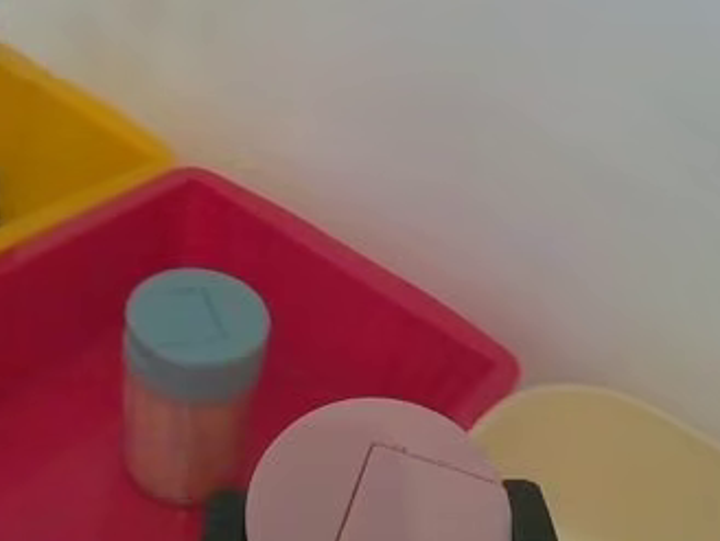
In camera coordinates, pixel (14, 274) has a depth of 319 millimetres.
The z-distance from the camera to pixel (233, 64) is 467 millimetres.
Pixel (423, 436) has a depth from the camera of 157 millimetres.
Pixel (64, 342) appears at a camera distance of 356 millimetres.
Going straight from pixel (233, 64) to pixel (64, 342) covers 188 millimetres.
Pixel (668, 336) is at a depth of 374 millimetres.
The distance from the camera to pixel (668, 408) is 384 millimetres.
